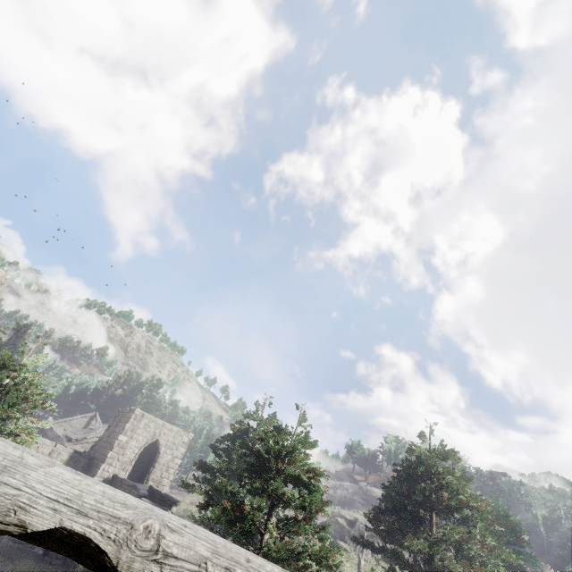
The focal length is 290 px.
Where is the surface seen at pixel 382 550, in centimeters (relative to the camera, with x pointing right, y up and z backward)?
(522, -1436, -1555)

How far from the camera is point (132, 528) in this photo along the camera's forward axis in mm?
2109

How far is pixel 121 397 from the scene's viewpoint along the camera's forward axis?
55000mm

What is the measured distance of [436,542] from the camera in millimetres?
15039

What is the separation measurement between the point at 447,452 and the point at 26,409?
22.0 metres

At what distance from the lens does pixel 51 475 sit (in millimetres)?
1964

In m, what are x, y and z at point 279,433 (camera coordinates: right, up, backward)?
(-0.29, -6.42, -12.48)

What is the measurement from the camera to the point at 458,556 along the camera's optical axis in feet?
57.3

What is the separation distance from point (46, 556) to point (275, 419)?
17.0m

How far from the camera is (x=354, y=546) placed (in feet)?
122

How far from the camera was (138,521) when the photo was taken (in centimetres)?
216

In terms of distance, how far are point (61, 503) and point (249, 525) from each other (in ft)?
32.3

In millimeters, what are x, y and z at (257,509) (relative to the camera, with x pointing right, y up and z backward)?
(-909, -7229, -9234)

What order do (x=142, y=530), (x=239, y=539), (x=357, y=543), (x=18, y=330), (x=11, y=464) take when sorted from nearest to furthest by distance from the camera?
(x=11, y=464)
(x=142, y=530)
(x=239, y=539)
(x=357, y=543)
(x=18, y=330)

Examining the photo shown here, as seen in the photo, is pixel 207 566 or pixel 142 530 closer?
pixel 142 530

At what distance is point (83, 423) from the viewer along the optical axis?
41.1m

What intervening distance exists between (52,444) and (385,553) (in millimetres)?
24180

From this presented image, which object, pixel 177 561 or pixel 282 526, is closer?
pixel 177 561

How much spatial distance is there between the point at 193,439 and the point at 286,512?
23698 mm

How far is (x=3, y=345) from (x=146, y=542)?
5511 cm

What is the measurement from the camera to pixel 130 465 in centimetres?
2281

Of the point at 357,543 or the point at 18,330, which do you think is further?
the point at 18,330

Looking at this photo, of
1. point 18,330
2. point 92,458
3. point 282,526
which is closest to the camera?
point 282,526
